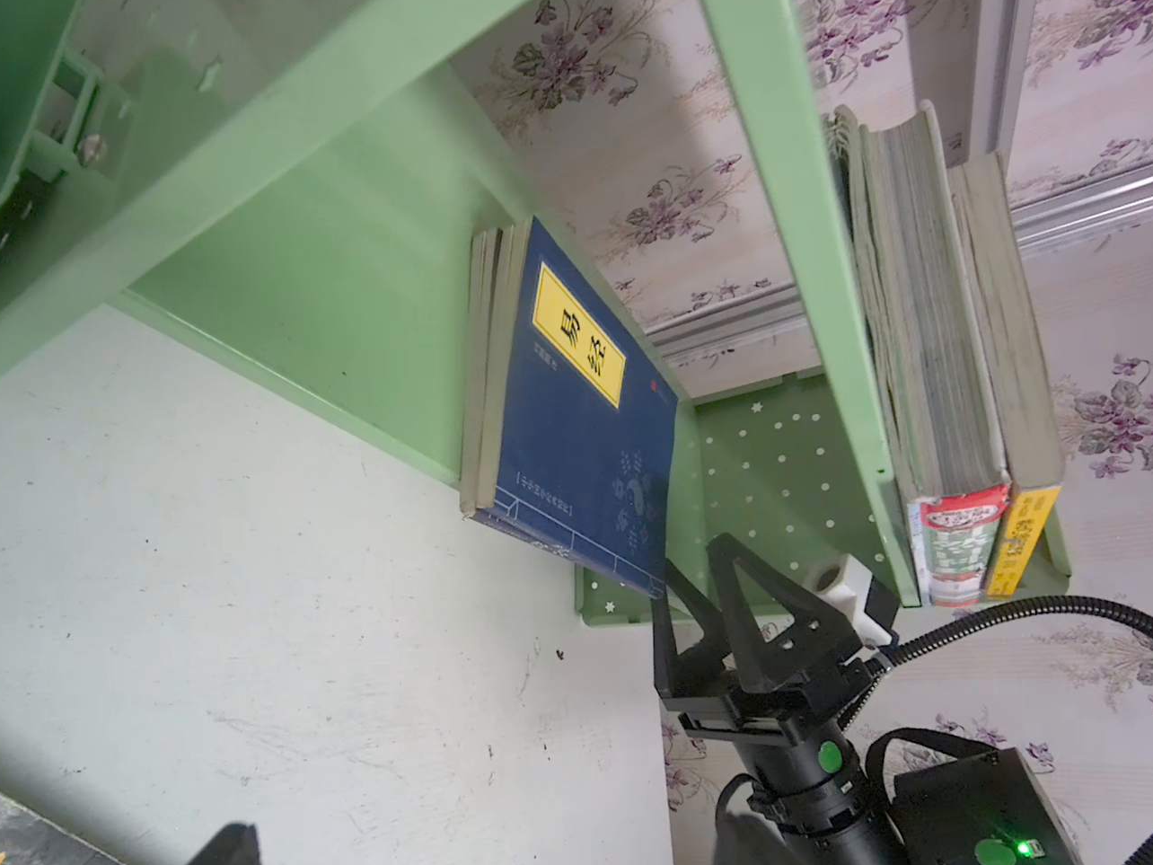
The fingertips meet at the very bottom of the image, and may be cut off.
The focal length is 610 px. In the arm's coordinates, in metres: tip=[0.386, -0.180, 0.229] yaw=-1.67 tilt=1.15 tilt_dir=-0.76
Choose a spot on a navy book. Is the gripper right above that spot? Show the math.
Navy book: at (591, 404)
Where the gripper would land: (0, 786)
Gap right in the picture ~ 0.174 m
Gap up in the picture ~ 0.168 m
Picture right, in the arm's axes = (cos(yaw), sin(yaw)) = (cos(-1.67), sin(-1.67)) = (-0.099, -0.995)
Picture up, in the arm's axes = (-sin(yaw), cos(yaw)) = (0.995, -0.099)
Move = gap right * picture right + gap up * picture up = 0.174 * (-0.099, -0.995) + 0.168 * (0.995, -0.099) = (0.150, -0.190) m
New position = tip + move = (0.386, -0.180) + (0.150, -0.190) = (0.536, -0.370) m
Distance to move = sqrt(0.150**2 + (-0.190)**2) = 0.242 m
Lined up (within 0.02 m)? 0.242 >= 0.02, so no
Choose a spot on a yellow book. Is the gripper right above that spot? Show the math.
Yellow book: at (1034, 501)
Where the gripper would land: (0, 786)
Gap right in the picture ~ 0.209 m
Gap up in the picture ~ 0.092 m
Picture right, in the arm's axes = (cos(yaw), sin(yaw)) = (cos(-1.67), sin(-1.67)) = (-0.099, -0.995)
Picture up, in the arm's axes = (-sin(yaw), cos(yaw)) = (0.995, -0.099)
Move = gap right * picture right + gap up * picture up = 0.209 * (-0.099, -0.995) + 0.092 * (0.995, -0.099) = (0.071, -0.217) m
New position = tip + move = (0.386, -0.180) + (0.071, -0.217) = (0.457, -0.397) m
Distance to move = sqrt(0.071**2 + (-0.217)**2) = 0.228 m
Lined up (within 0.02 m)? 0.228 >= 0.02, so no
